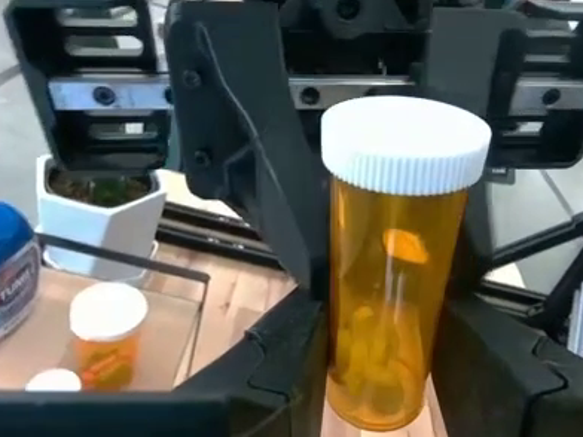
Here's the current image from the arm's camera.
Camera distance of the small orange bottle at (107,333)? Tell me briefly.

Depth: 0.315 m.

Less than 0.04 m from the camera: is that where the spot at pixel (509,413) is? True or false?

False

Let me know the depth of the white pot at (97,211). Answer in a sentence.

It's about 0.516 m away.

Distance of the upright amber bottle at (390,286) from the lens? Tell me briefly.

Estimated at 0.085 m.

